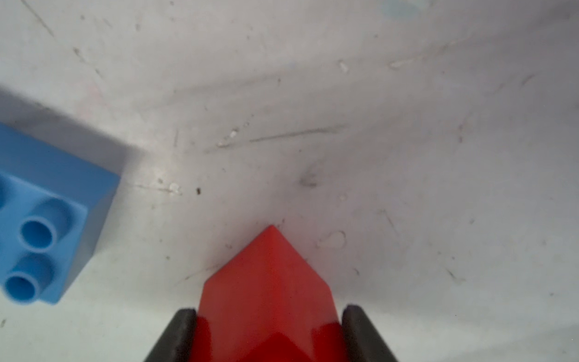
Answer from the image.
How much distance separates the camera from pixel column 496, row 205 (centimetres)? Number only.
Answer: 11.1
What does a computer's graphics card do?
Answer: It processes and produces the images that appear on the screen.
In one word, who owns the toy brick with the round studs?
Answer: Unknown; the photo can't show who owns it.
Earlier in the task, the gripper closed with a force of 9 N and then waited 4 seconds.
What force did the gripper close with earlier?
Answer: A force of 9 N.
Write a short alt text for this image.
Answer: A gripper at the bottom edge holds a red block above a scuffed, pale surface, with a blue toy brick at the left.
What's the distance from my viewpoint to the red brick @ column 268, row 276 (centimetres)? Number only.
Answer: 8.6
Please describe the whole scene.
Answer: The view looks down on a pale surface covered in scuffs, scratches and small specks. A blue studded toy brick is partly in view at the left, and a red block sits between dark gripper fingers at the bottom.
